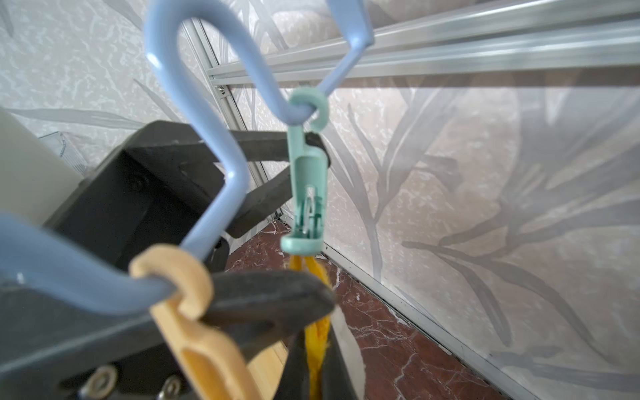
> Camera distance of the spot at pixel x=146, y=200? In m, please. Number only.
0.096
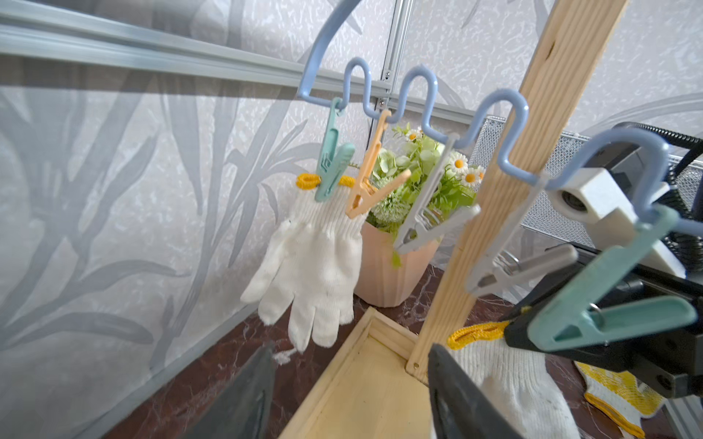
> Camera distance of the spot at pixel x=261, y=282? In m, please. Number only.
0.260
